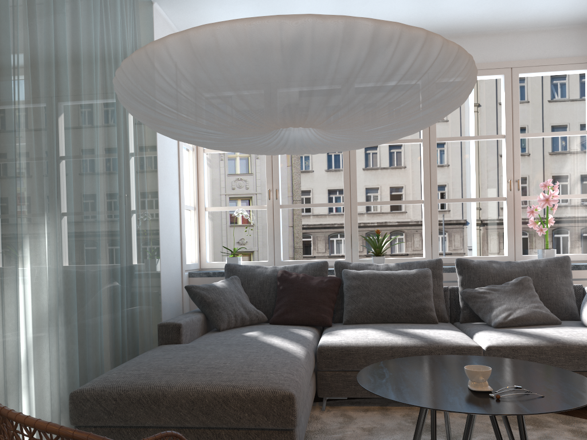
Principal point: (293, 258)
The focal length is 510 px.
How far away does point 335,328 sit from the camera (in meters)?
3.46

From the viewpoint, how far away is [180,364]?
2.41 m

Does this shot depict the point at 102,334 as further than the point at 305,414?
Yes

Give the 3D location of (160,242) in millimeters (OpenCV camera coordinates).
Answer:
(-970, -117, 3691)

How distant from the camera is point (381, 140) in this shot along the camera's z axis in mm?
2259

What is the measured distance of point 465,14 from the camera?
396 centimetres

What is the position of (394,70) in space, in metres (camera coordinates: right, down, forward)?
(0.32, -0.59, 1.60)

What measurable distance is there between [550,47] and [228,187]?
60171 mm

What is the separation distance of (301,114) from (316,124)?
0.44ft

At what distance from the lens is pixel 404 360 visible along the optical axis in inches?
88.0

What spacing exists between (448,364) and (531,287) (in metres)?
1.74

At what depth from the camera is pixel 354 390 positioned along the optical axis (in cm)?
296

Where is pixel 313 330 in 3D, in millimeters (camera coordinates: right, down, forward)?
(141, 499, 3503)

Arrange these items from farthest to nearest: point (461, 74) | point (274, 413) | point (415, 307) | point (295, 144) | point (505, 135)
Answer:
point (505, 135), point (415, 307), point (295, 144), point (274, 413), point (461, 74)

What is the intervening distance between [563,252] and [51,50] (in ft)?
173

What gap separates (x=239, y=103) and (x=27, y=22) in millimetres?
1203

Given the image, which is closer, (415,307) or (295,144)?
(295,144)

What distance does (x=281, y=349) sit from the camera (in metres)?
2.75

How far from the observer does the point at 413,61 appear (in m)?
1.59

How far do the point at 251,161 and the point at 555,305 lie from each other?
60363 mm

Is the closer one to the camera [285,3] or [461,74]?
[461,74]

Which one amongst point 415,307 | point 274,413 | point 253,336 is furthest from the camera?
point 415,307

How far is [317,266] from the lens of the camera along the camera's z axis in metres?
3.91
